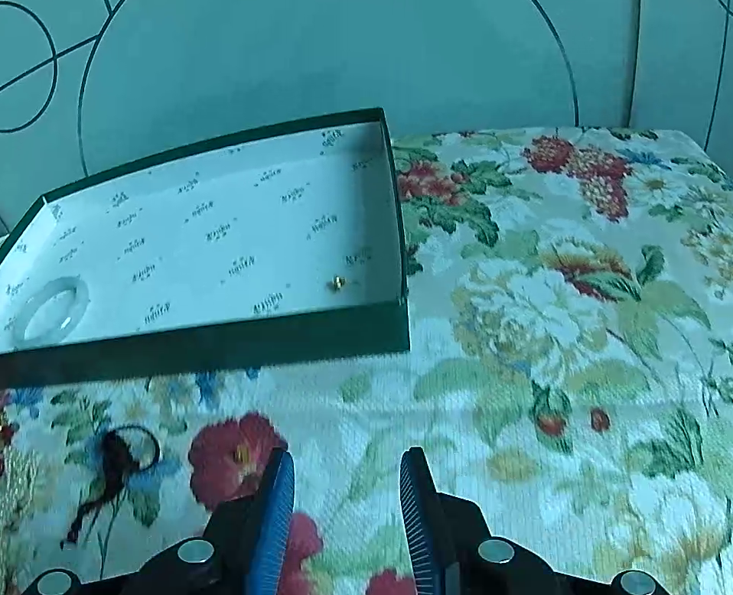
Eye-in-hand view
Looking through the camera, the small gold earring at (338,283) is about 25.7 cm away.
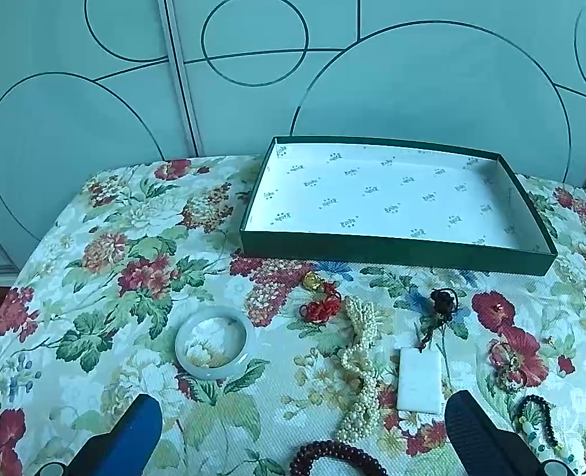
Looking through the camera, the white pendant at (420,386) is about 23.6 cm away.
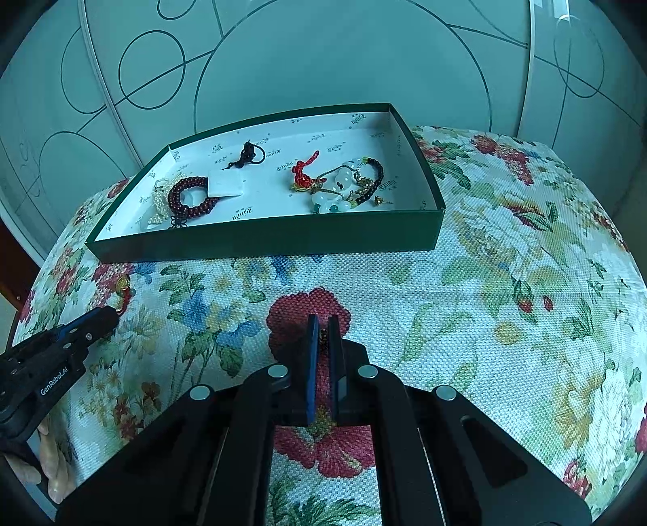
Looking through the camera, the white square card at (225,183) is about 22.7 cm away.
